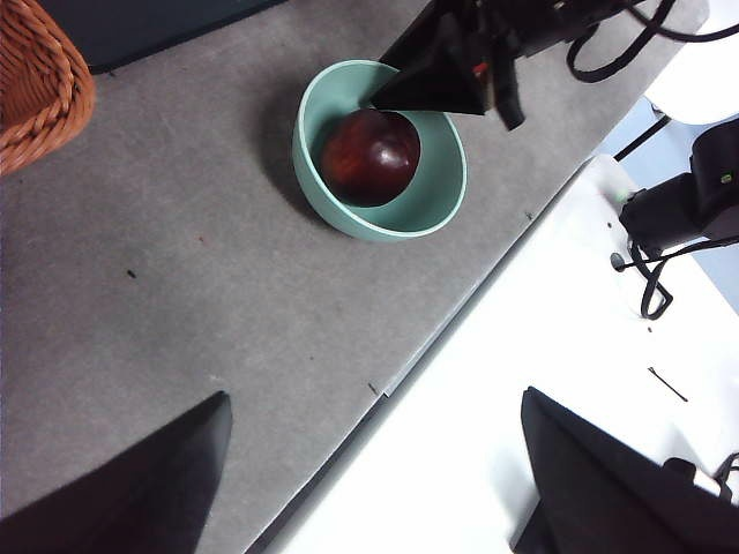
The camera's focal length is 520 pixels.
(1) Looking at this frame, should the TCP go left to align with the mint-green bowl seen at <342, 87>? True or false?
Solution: True
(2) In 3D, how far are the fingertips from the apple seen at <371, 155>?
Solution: 22.0 centimetres
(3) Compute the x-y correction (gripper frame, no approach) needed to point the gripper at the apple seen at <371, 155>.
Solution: 0.5 centimetres to the left and 2.9 centimetres up
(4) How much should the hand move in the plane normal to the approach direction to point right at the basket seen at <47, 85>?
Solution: 15.1 centimetres to the left and 6.9 centimetres up
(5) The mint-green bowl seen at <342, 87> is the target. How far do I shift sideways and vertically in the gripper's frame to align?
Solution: 2.5 centimetres to the left and 6.8 centimetres up
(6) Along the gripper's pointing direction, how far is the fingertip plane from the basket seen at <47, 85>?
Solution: 14.9 centimetres
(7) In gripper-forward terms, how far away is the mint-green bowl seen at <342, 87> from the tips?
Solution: 26.5 centimetres
